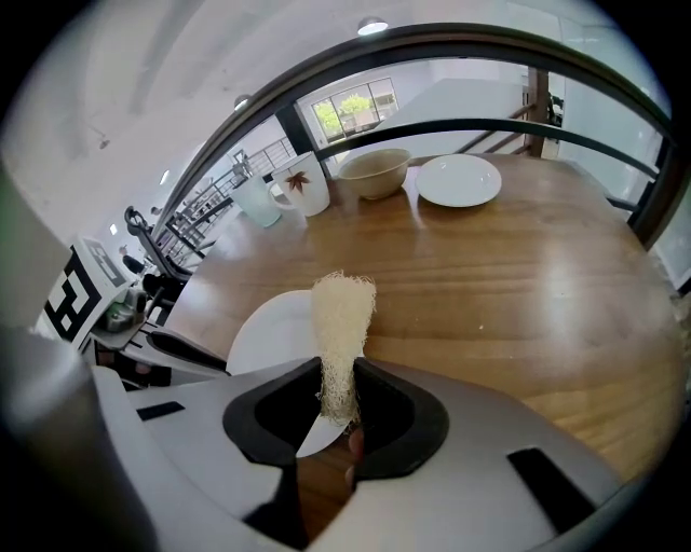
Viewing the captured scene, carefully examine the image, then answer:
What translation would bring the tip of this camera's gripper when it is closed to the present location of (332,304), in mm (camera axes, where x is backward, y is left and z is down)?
(-1, 1, -35)

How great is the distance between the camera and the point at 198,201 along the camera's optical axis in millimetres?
2994

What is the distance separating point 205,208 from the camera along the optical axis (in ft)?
10.377

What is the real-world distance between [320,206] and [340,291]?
0.683ft

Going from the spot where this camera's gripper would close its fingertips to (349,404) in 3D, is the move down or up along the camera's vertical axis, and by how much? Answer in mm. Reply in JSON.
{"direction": "down", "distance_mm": 26}

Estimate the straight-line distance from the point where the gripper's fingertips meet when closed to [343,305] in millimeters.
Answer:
35

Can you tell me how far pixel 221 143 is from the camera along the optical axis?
36.8 centimetres

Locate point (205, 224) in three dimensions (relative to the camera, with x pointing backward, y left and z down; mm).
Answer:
(-3298, 3479, -1336)

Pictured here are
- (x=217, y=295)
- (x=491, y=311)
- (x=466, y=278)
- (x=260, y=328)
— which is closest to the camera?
(x=491, y=311)

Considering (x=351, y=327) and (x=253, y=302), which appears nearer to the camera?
(x=351, y=327)

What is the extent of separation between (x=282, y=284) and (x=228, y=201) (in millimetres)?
692

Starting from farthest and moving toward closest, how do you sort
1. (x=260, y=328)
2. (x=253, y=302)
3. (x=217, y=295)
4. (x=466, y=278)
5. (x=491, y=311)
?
(x=217, y=295) → (x=253, y=302) → (x=260, y=328) → (x=466, y=278) → (x=491, y=311)

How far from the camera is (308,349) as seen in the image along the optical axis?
13.6cm

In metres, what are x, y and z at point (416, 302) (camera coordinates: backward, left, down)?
(-0.129, -0.060, 0.021)

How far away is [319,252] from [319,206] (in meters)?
0.104

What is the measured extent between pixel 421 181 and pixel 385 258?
139mm

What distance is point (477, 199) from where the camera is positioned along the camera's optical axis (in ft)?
0.494

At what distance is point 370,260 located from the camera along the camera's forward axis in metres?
0.173

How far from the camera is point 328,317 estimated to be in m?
0.104

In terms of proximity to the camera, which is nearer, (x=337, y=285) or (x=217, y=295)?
(x=337, y=285)

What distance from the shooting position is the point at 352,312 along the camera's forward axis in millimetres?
106

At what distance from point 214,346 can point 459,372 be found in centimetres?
28.2

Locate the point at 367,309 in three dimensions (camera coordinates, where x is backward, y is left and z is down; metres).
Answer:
(-0.112, -0.016, 0.022)

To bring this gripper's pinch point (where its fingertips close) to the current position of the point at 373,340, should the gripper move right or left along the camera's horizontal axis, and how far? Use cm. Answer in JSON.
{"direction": "right", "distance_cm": 3.0}

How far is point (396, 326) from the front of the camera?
12.5cm

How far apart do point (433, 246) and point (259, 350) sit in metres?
0.208

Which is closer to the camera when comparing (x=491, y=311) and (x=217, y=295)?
(x=491, y=311)
